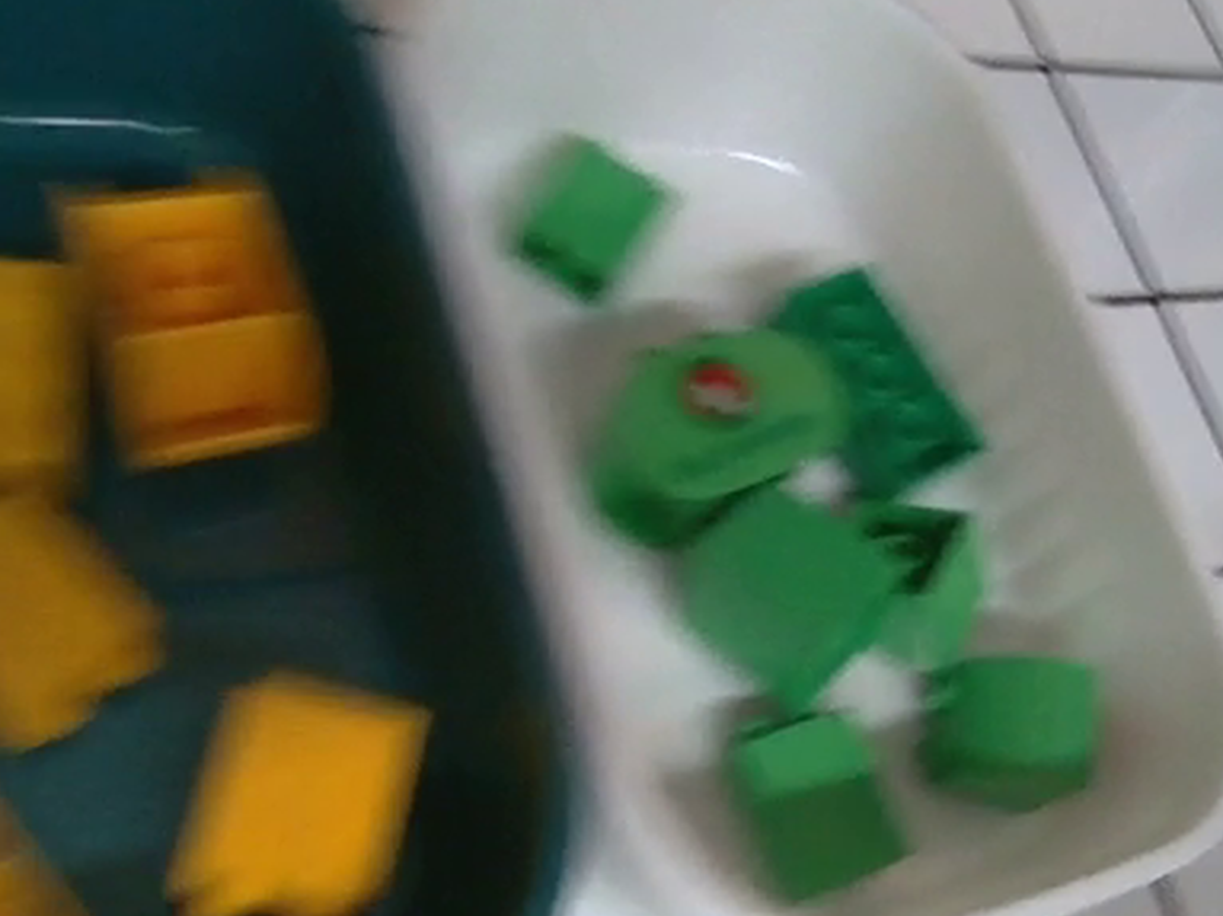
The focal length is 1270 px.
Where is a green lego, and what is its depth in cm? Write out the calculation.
Position in the image: (908, 432)
Edges: (820, 280), (927, 477)
Apparent size = sqrt((927 - 820)^2 + (477 - 280)^2) = 224 px
True size ≈ 6.1 cm
Distance from the camera = focal length * true size / apparent size = 1270 * 6.1 / 224 = 34.6 cm
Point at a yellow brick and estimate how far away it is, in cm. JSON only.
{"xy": [20, 623], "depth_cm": 23.9}
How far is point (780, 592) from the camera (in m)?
0.28
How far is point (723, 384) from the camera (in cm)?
30.3
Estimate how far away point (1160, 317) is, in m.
0.43
